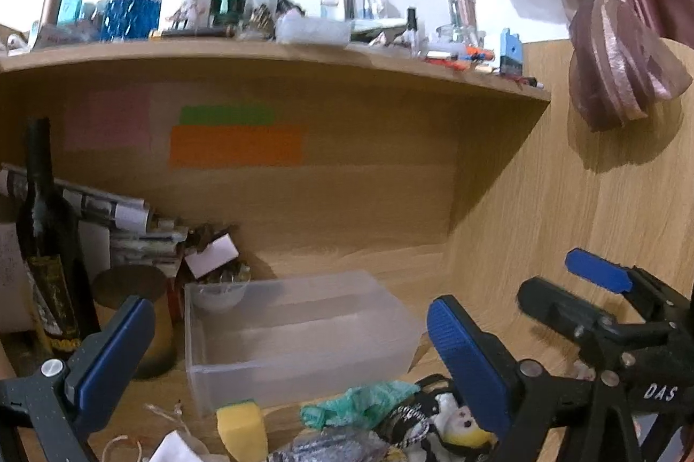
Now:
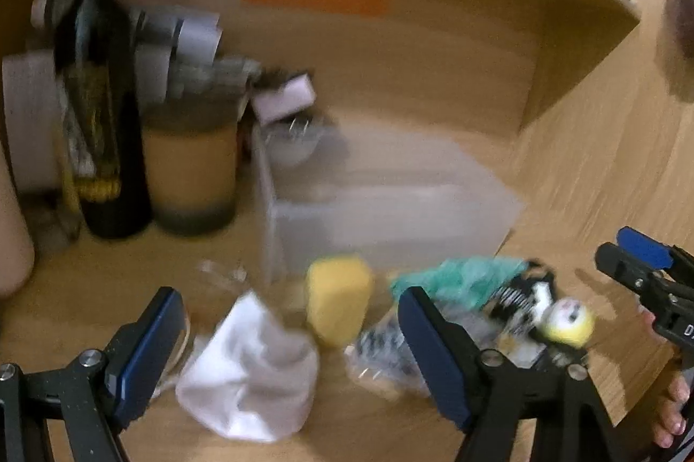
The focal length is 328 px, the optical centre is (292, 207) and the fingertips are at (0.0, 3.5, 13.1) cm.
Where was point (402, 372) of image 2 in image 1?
out of view
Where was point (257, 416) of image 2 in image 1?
out of view
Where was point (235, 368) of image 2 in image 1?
out of view
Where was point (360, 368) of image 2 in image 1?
out of view
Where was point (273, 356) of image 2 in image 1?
out of view
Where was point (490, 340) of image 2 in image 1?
[374, 456]
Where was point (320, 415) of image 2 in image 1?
out of view
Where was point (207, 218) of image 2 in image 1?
[150, 366]
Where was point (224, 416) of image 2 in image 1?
out of view
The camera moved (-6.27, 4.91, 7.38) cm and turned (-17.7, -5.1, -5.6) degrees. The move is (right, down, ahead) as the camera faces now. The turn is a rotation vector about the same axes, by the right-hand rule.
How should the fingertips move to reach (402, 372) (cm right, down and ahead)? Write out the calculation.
In image 1: out of view, so can't triangulate
Estimated depth ~ 17.2 cm
Right of the camera ~ 6.7 cm
Down from the camera ~ 10.0 cm
Offset = (right, down, depth) - fingertips = (6.7, 10.0, 17.2) - (0.0, 3.5, 13.1) = (6.7, 6.5, 4.1) cm
Between the fingers? no
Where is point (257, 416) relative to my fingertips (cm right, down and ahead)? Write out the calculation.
In image 1: out of view, so can't triangulate
Estimated depth ~ 14.5 cm
Right of the camera ~ -1.8 cm
Down from the camera ~ 10.9 cm
Offset = (right, down, depth) - fingertips = (-1.8, 10.9, 14.5) - (0.0, 3.5, 13.1) = (-1.8, 7.4, 1.4) cm
Between the fingers? no
